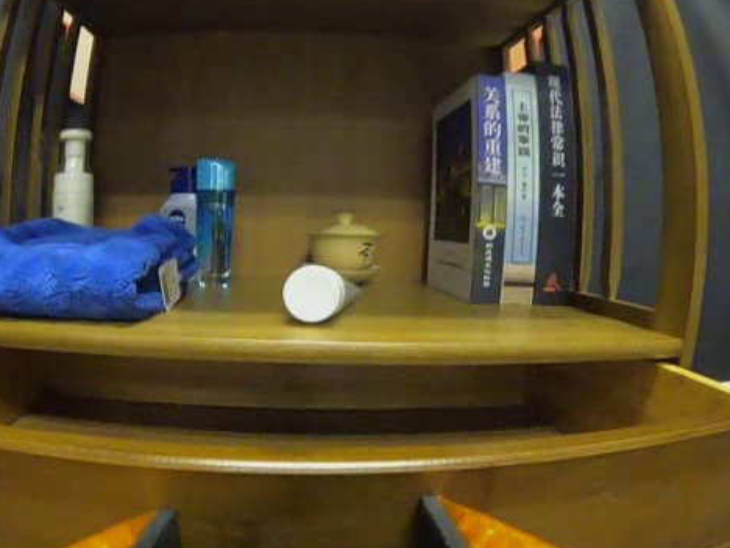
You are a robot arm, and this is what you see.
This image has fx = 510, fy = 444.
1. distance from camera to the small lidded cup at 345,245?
around 55.1 centimetres
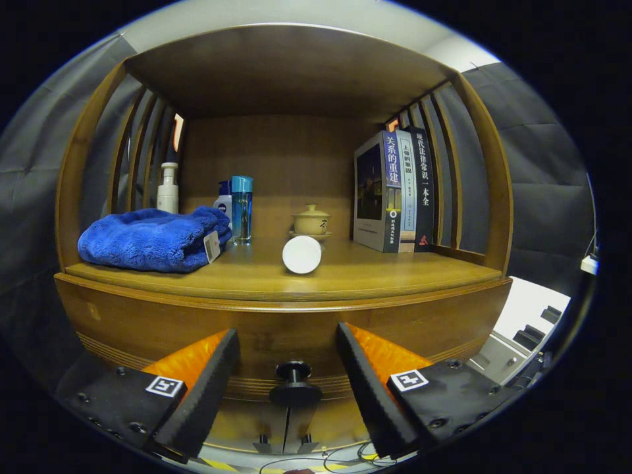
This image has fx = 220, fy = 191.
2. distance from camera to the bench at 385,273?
around 22.8 centimetres
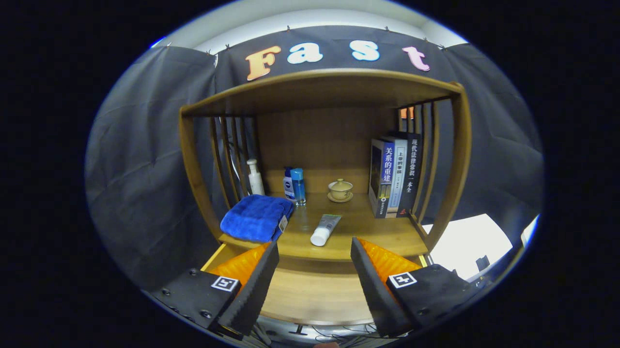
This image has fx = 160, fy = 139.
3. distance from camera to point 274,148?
around 61.3 centimetres
